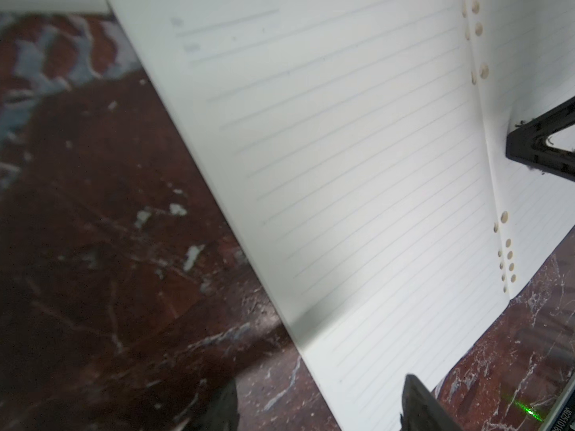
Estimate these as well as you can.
If you removed whichever of the notebook located at (345, 110) or the page located at (530, 35) is further left in the image, which would remain?
Answer:
the page
If a crop box centered on the notebook located at (345, 110) were slid until it was centered on the page located at (530, 35), would it slide left or right?
Answer:
right
In a camera coordinate system whose z axis points into the scene, would the page located at (530, 35) sit at a lower z than the notebook located at (345, 110)?
Answer:
no
If a torch held at the camera lights two identical objects, which ends up lit more strongly, the page located at (530, 35) or the notebook located at (345, 110)?
Answer:
the notebook
